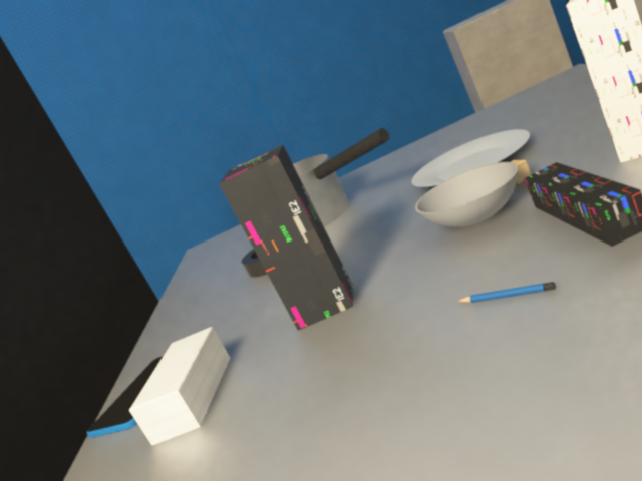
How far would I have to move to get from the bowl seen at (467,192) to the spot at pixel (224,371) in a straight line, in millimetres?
398
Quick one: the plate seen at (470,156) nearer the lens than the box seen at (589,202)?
nope
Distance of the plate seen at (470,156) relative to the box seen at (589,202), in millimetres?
498
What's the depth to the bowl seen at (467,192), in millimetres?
927
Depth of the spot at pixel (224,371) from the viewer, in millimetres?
794
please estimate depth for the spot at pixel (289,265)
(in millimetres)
781
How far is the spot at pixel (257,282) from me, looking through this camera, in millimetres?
1057
